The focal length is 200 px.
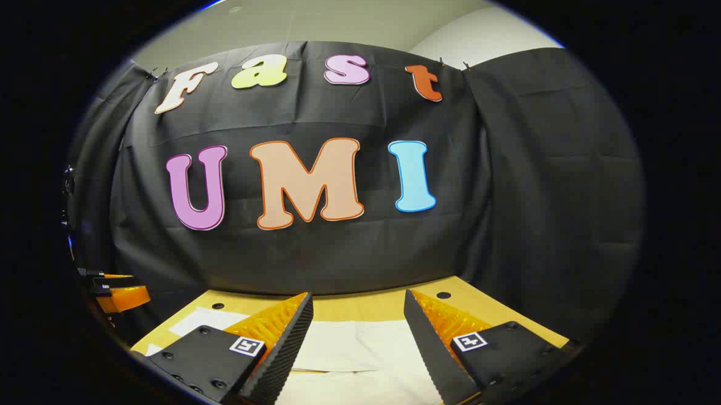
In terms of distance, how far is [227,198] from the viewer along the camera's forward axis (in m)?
0.524

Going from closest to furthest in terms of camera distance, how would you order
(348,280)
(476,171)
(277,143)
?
(277,143)
(348,280)
(476,171)

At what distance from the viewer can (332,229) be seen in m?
0.635

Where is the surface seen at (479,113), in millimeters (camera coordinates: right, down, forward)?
(650, -559, 827)

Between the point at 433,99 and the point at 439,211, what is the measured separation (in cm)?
59.9

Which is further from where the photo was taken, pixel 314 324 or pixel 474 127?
pixel 474 127

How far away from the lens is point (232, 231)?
0.538m

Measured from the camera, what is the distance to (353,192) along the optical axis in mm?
649

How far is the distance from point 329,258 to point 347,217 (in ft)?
0.553

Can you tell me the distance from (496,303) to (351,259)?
55.0 cm

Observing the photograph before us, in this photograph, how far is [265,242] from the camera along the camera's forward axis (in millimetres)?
577

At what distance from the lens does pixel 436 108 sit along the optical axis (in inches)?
30.13

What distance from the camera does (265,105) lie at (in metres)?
0.563

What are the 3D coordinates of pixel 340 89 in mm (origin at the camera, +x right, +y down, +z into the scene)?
(-72, -506, 650)

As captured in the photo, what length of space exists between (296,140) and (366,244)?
1.506 ft

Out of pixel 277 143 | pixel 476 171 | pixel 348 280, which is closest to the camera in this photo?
pixel 277 143

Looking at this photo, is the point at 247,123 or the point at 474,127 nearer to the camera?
the point at 247,123

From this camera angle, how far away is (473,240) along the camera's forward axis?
2.541 ft

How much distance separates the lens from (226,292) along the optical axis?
1.917ft

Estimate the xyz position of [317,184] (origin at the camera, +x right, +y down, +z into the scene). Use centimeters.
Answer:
(-13.6, -6.7, 61.3)

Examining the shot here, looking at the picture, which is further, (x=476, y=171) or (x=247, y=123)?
(x=476, y=171)

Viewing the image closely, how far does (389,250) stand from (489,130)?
0.851 m

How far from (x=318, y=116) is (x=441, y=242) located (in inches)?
27.75
